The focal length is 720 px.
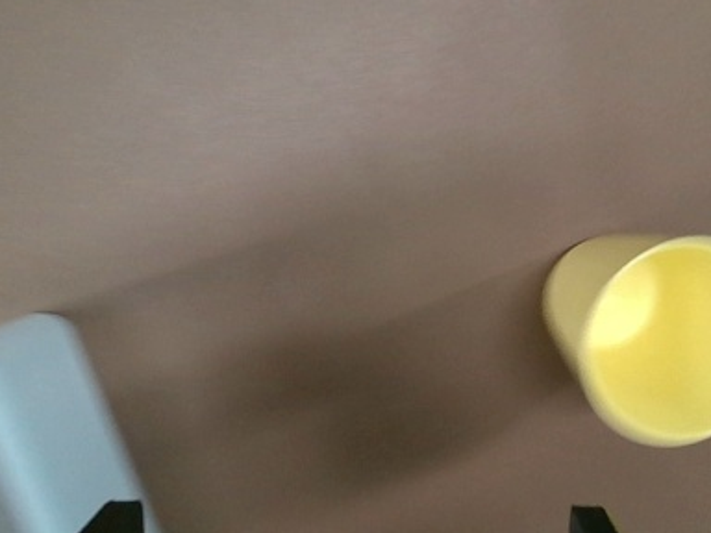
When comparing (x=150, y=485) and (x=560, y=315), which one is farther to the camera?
(x=150, y=485)

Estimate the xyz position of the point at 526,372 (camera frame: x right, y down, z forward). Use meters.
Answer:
(0.081, 0.050, 0.337)

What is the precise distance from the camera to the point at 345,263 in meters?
0.32

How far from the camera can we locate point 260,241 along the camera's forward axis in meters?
0.32

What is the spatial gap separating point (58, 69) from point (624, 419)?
264 millimetres

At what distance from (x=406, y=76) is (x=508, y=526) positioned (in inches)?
8.66

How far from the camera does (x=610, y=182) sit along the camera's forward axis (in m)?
0.32

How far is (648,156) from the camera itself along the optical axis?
0.32 m

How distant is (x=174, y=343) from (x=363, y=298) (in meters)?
0.09

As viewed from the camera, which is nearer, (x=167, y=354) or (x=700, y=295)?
(x=700, y=295)

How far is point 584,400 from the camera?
1.121ft

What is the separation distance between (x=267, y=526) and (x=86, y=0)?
243mm

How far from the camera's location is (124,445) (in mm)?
327

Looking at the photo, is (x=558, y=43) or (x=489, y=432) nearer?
(x=558, y=43)

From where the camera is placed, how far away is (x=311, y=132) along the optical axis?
1.017 ft

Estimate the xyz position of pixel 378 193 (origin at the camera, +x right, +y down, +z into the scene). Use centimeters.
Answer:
(1.1, -3.2, 31.7)

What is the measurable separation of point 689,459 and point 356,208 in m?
0.21

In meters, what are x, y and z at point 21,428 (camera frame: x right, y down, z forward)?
(-0.107, 0.052, 0.239)

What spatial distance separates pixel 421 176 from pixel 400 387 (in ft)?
0.32

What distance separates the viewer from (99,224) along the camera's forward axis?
0.31m

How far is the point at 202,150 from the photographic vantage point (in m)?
0.31
